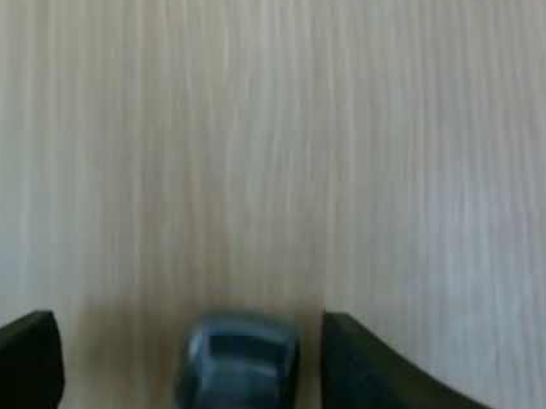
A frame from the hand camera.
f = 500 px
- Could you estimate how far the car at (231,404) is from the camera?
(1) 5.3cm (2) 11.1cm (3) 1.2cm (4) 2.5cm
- (2)
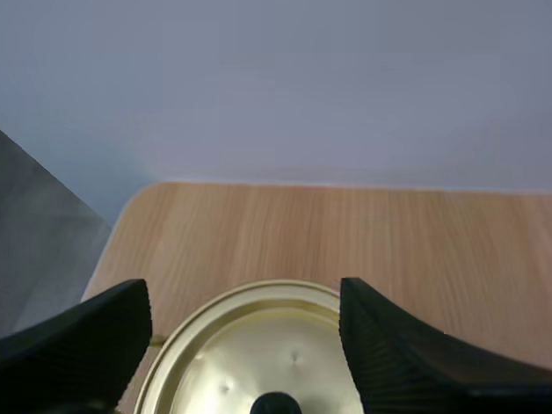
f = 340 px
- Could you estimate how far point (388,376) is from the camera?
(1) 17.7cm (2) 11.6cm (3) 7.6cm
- (3)
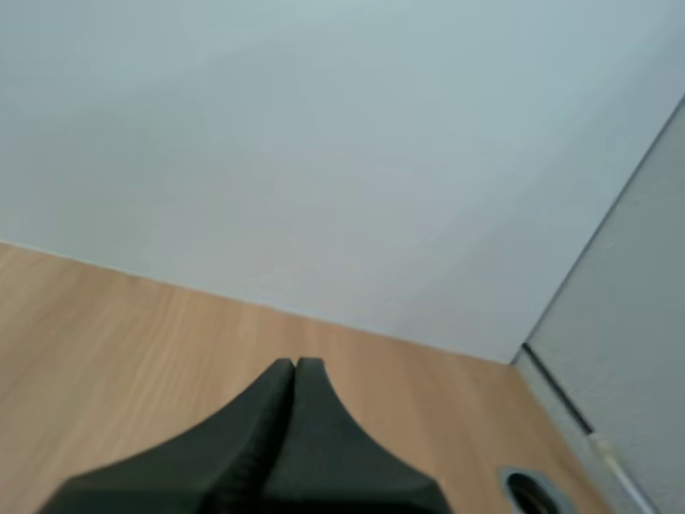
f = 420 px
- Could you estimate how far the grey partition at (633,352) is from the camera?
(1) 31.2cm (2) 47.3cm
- (2)
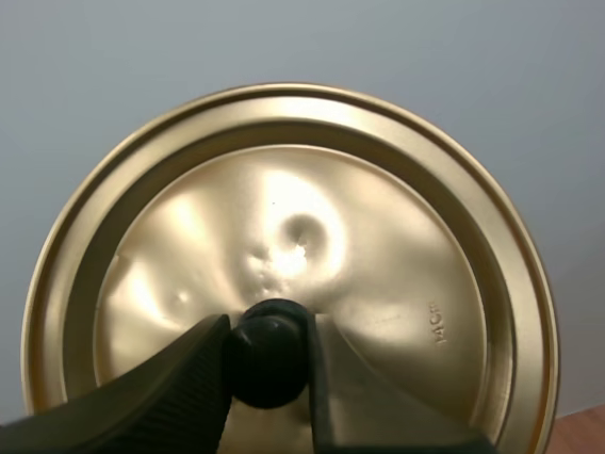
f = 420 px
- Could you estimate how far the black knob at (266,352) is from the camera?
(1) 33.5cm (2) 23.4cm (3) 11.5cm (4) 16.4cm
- (3)
